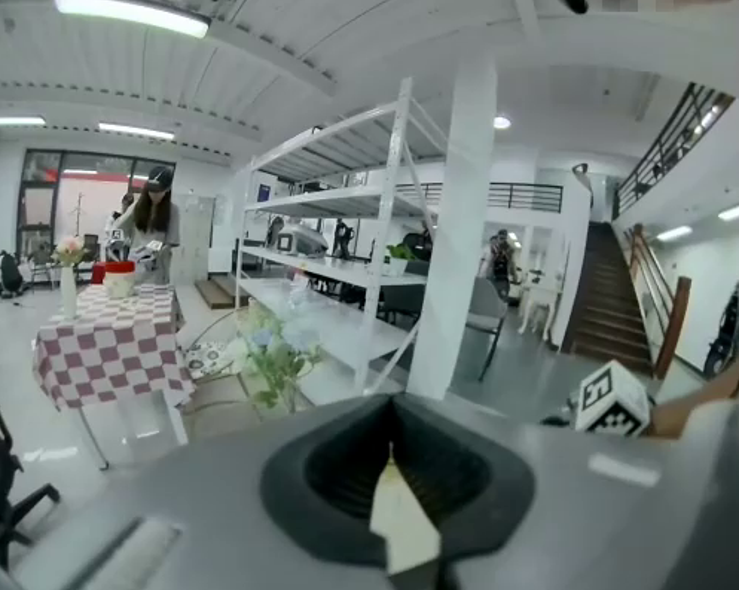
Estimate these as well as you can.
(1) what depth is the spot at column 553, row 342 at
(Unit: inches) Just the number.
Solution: 91.4
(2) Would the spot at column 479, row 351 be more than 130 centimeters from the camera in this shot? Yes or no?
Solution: Yes
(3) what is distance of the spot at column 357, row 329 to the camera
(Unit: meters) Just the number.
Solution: 1.534
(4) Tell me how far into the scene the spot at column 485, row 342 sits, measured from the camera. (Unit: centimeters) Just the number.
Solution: 240.7
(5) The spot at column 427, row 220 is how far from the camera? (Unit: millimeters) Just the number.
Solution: 1204
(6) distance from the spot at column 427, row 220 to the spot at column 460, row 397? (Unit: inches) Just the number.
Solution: 46.1
